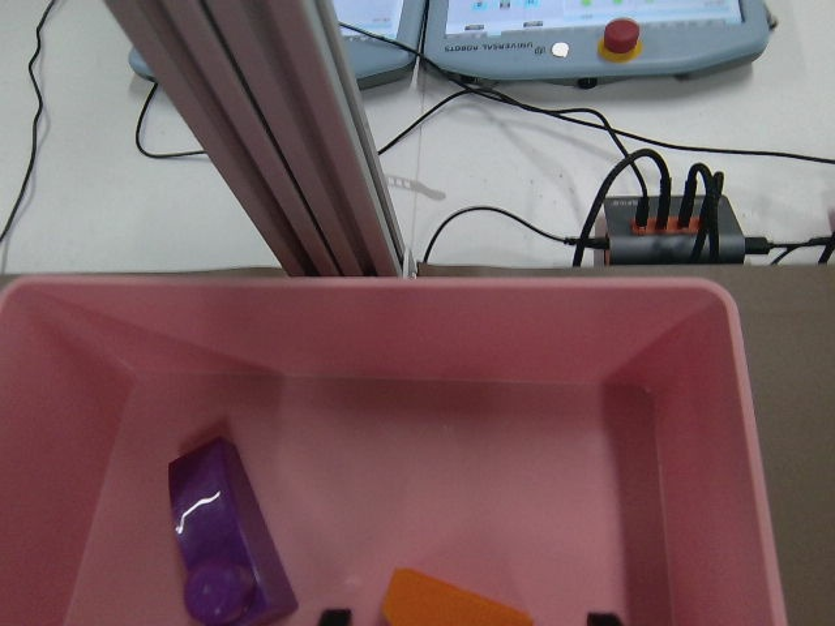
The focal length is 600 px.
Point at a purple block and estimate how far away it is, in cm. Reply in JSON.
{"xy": [236, 586], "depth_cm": 25.6}
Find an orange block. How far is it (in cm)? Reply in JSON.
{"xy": [419, 600], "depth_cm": 26.2}
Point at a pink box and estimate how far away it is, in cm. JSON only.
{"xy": [538, 444], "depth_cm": 31.6}
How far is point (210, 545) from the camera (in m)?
0.277
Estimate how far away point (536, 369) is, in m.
0.317
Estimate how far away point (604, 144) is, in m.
0.525
